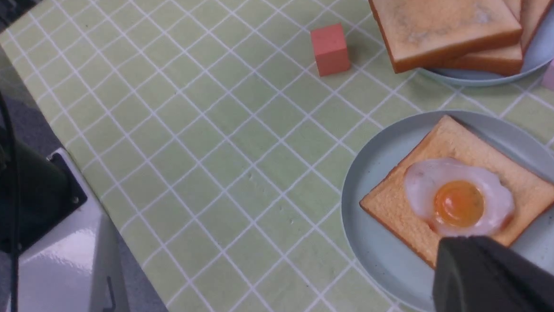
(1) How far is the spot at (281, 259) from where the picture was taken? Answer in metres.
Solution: 0.39 metres
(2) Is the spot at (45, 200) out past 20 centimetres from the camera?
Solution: yes
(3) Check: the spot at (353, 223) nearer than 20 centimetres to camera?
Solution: no
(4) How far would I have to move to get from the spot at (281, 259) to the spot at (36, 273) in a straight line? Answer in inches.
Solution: 10 inches
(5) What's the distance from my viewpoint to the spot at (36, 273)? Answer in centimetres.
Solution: 45 centimetres
